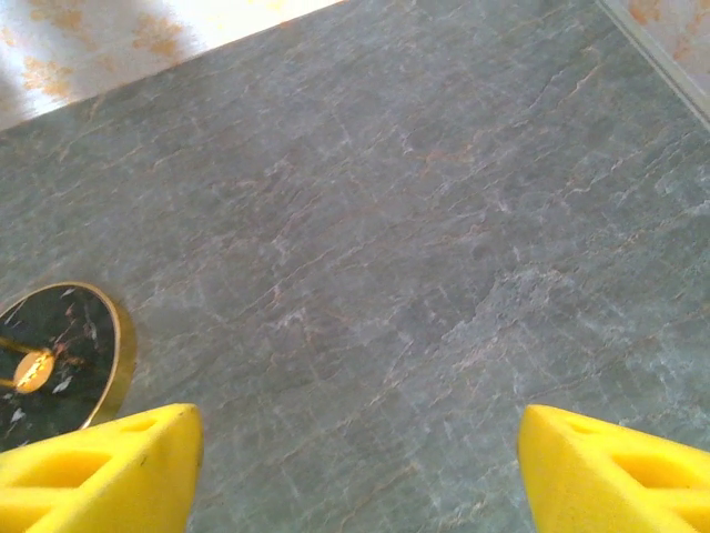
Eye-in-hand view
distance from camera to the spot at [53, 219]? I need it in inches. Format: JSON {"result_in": 17.9}
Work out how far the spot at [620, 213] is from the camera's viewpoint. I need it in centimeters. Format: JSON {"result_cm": 32.1}
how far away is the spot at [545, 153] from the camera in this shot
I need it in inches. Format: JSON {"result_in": 14.1}
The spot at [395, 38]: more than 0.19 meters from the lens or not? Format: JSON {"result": true}
